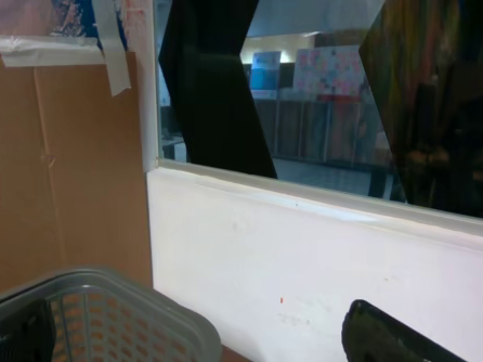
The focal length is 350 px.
Question: left or right for the basket seen at x=134, y=343
Tell me briefly.
Answer: Left, I think.

Question: From the end effector's own viewpoint, up or down to point at the basket seen at x=134, y=343? Tell me briefly.
Answer: Looks like down.

Question: Robot, how far forward along the gripper's pointing direction is the basket seen at x=134, y=343 from your fingertips (m)? Tell me briefly.
Answer: Around 0.285 meters to go.

